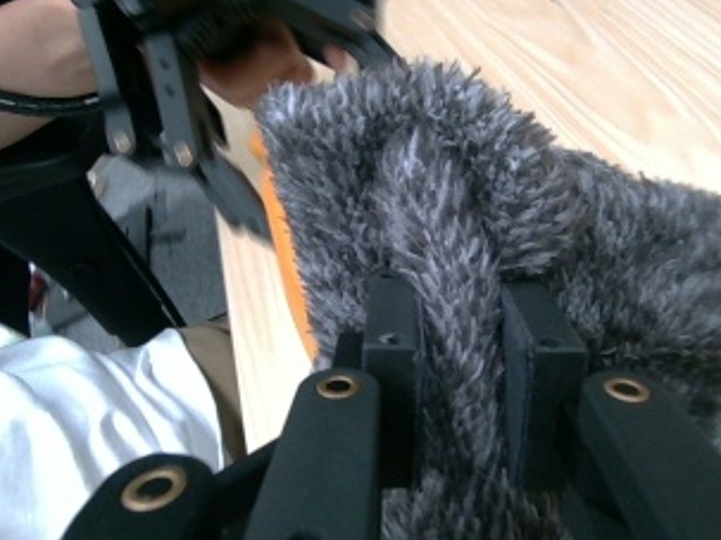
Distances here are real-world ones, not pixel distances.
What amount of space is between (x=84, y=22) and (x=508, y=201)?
0.17 metres

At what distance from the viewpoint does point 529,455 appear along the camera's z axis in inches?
3.05

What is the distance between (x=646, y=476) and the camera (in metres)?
0.05

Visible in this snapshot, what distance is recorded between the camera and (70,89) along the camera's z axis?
0.31 metres

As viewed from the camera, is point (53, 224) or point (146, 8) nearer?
point (146, 8)

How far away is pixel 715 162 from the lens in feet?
0.74

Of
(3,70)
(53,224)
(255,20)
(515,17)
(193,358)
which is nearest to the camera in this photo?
(255,20)

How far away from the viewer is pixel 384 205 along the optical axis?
0.09 meters

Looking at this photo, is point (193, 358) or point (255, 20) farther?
point (193, 358)

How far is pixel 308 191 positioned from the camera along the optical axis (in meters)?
0.10

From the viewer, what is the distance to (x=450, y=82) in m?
0.09

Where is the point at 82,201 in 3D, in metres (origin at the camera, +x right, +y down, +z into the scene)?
(-0.218, -0.055, 0.422)

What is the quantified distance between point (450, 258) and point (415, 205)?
1.1 centimetres

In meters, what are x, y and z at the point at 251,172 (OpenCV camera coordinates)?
(-0.071, -0.064, 0.343)

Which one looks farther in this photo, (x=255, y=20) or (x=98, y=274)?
(x=98, y=274)

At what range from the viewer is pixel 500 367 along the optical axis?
3.36 inches

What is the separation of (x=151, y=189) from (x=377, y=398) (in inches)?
67.08

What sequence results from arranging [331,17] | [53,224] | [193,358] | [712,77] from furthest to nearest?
[53,224], [193,358], [712,77], [331,17]

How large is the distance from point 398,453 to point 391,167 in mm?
48

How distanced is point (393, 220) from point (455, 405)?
3.3 cm

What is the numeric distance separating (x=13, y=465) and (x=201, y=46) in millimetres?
262

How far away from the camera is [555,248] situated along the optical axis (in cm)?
8.8

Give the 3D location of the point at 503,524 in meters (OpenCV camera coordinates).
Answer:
(0.024, 0.042, 0.083)
